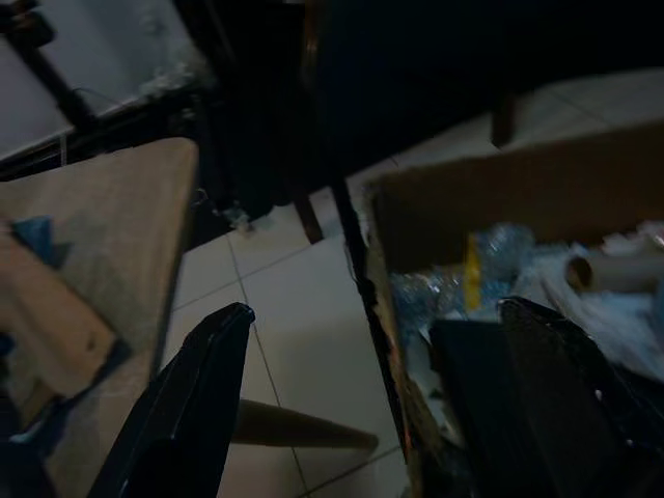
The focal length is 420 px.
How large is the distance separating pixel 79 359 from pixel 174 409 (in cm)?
16.1

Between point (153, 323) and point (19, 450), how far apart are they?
0.070 meters

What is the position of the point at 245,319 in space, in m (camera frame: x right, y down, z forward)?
(-0.022, 0.017, 0.105)

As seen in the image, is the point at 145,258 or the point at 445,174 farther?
the point at 445,174

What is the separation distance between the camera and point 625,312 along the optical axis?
39.6 cm

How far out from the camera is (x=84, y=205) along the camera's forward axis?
29.2 centimetres

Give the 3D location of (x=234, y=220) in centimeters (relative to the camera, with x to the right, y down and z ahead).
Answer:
(-29.3, -8.7, 123.2)

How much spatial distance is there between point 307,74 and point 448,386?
359 mm

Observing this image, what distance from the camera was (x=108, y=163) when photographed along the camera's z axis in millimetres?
318

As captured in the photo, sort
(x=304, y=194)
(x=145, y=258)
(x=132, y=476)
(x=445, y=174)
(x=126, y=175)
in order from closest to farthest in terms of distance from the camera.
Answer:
(x=132, y=476) < (x=145, y=258) < (x=126, y=175) < (x=445, y=174) < (x=304, y=194)

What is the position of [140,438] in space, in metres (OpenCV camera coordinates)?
(-0.030, 0.029, 0.065)

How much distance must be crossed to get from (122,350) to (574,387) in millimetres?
198

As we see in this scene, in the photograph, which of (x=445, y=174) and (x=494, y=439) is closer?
(x=494, y=439)

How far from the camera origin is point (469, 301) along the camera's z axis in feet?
1.539

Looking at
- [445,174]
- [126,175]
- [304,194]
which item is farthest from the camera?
[304,194]

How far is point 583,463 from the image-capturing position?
0.073 meters

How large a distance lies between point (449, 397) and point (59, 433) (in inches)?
10.82

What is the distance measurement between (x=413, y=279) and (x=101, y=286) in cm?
34.5

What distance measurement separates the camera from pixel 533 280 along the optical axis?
472 mm

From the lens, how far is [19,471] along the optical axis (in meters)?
0.162

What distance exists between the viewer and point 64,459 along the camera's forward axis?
0.178m

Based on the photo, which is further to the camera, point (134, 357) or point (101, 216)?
point (101, 216)

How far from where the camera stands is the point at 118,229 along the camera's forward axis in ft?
0.875
